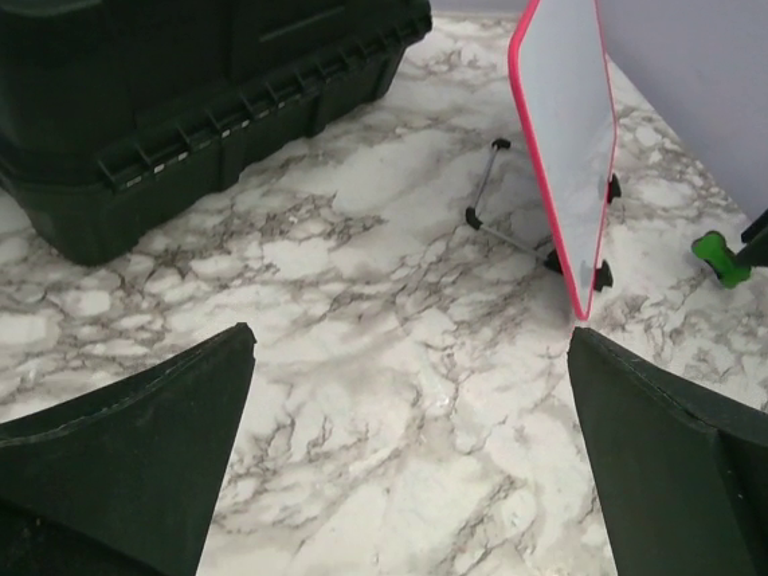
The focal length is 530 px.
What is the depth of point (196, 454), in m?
0.114
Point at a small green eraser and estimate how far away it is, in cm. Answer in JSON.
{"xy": [712, 249], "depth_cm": 63.3}
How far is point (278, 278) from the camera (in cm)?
44.1
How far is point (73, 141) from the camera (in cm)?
28.9
